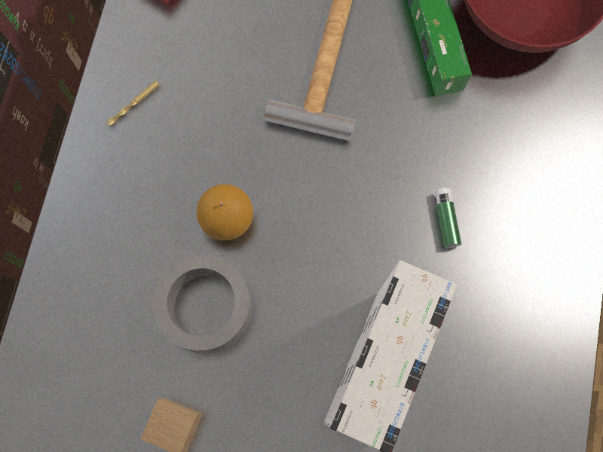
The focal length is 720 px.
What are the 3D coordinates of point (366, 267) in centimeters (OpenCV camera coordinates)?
(7.8, 5.0, 85.9)

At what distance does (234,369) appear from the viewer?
829mm

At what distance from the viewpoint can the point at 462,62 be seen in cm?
87.4

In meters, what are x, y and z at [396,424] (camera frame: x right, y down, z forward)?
(0.082, 0.172, 0.621)

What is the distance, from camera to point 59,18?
1272 millimetres

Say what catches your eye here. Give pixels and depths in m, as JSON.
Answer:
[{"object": "battery", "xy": [447, 218], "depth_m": 0.852}, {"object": "box", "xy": [390, 357], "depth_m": 0.635}, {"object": "hammer", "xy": [319, 85], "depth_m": 0.889}]

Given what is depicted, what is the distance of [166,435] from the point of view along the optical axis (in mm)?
767

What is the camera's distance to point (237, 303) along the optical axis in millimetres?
800

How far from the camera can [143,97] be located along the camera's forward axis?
35.73 inches

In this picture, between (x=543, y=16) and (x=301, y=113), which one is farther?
(x=543, y=16)

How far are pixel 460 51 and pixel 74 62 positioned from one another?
2.660ft

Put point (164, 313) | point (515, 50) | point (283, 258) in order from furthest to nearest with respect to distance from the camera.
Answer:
1. point (515, 50)
2. point (283, 258)
3. point (164, 313)

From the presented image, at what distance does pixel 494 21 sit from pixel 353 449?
0.57 metres

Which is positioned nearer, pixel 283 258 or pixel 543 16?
pixel 283 258

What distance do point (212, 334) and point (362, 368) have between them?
22.0cm

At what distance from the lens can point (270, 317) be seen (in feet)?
2.77

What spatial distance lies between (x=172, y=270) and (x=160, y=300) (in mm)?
36

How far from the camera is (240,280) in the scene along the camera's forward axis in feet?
2.65
